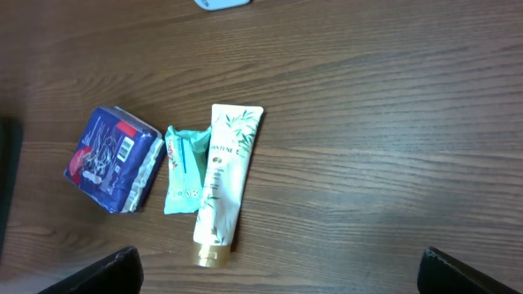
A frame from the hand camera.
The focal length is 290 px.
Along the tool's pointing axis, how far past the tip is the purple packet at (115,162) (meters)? Approximately 0.290 meters
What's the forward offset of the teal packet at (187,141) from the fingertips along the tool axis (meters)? Approximately 0.294 meters
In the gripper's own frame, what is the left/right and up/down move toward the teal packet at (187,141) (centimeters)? Left by 12.6 centimeters, then down by 7.2 centimeters
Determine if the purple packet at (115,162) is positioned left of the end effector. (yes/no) Yes
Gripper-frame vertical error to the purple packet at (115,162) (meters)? Down by 0.103 meters
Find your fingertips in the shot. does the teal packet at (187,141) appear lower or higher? Higher
